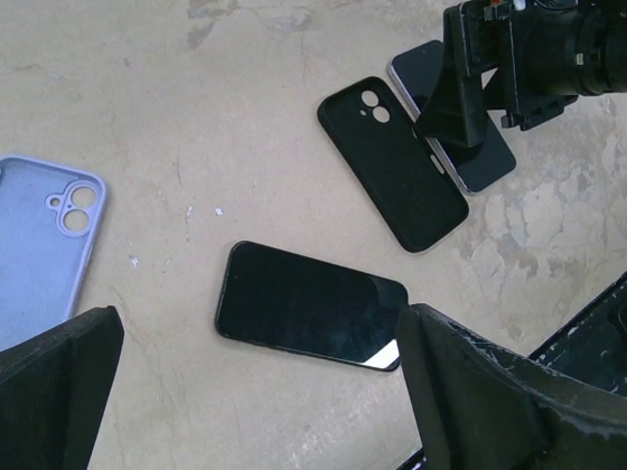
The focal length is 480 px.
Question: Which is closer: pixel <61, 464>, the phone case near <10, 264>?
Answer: Pixel <61, 464> sits closer.

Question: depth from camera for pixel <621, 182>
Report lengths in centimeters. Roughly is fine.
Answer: About 52 cm.

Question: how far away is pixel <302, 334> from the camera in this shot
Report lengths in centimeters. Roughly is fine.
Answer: Roughly 35 cm.

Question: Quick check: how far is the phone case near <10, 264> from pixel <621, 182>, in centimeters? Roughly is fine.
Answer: Approximately 56 cm.

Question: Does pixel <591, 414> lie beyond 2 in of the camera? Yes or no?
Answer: yes

